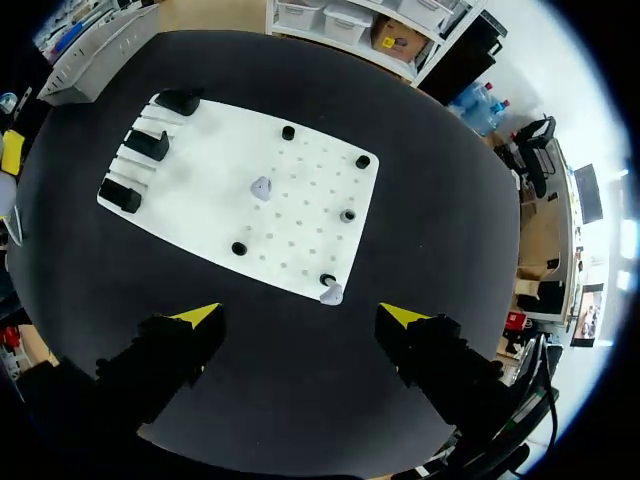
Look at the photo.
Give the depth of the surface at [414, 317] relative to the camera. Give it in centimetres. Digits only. 9.0
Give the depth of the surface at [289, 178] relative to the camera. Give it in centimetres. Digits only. 19.2
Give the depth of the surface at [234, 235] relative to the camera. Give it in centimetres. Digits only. 17.8
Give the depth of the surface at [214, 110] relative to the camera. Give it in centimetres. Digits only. 18.8
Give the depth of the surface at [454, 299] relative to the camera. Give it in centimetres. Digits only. 21.6
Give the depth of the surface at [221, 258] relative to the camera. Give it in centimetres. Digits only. 17.5
